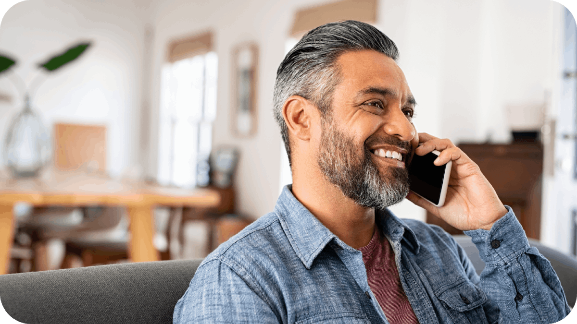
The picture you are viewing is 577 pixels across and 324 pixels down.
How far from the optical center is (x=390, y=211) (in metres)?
1.17

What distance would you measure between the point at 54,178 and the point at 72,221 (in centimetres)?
33

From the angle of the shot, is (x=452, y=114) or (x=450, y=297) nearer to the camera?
(x=450, y=297)

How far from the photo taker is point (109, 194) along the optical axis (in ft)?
7.91

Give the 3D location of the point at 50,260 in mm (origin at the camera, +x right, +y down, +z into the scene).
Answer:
(-2042, 845, 3830)

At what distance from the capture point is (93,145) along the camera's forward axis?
721cm

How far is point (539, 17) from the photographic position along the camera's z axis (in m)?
3.76

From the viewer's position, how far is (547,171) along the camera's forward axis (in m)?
3.20

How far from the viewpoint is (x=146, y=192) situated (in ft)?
8.70

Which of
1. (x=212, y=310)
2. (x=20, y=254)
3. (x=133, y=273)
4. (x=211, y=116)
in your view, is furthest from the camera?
(x=211, y=116)

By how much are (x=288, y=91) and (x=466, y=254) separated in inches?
27.6

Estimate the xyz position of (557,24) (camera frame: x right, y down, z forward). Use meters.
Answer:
(1.93, -0.99, 3.22)

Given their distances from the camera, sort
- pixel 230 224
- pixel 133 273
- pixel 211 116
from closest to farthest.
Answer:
1. pixel 133 273
2. pixel 230 224
3. pixel 211 116

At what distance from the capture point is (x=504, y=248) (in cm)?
105

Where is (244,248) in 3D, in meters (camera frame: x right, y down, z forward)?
(-0.09, 0.17, 0.87)

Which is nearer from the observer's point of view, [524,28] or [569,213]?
[569,213]

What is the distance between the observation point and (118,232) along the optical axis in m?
5.30

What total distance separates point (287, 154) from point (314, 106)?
0.18 m

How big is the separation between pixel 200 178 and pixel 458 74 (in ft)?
10.9

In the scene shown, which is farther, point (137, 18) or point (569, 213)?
point (137, 18)

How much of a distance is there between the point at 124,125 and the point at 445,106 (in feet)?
18.1

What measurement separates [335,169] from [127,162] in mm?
7192

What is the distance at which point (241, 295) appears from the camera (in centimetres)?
79
